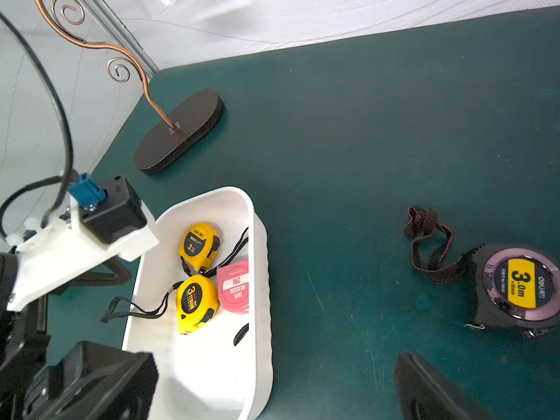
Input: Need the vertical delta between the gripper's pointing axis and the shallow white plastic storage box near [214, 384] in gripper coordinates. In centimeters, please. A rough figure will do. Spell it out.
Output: Down: nineteen centimetres
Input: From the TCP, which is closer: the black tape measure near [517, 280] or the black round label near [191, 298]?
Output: The black tape measure
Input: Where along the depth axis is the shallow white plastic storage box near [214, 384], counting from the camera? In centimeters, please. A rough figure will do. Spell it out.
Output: Twenty-nine centimetres
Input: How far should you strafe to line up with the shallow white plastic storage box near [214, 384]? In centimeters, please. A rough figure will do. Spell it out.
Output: Left: six centimetres
